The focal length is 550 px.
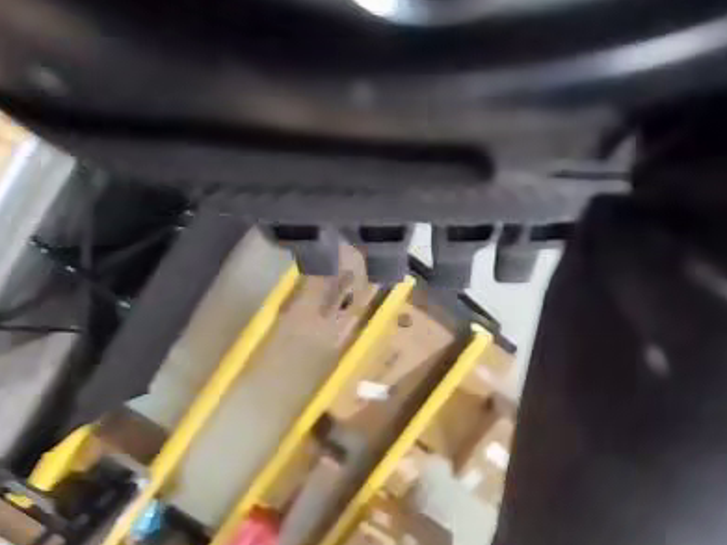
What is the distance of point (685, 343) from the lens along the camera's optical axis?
4.5 centimetres

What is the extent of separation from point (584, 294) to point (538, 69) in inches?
0.83

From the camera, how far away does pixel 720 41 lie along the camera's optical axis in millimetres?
46

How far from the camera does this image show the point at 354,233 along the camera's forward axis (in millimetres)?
102

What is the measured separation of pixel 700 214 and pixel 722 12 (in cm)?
1.6

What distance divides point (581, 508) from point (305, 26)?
1.95 inches

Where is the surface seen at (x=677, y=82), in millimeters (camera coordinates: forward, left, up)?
(48, -27, 16)

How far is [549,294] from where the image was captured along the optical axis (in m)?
0.060

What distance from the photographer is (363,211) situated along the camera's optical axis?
0.069 m

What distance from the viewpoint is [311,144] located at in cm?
5.5

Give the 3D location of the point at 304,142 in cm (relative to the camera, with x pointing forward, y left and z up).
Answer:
(5.5, 0.5, 1.2)

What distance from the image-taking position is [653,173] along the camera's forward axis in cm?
5.0

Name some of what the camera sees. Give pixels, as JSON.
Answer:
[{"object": "yellow-framed rack", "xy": [287, 456]}]

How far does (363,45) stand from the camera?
4.9cm
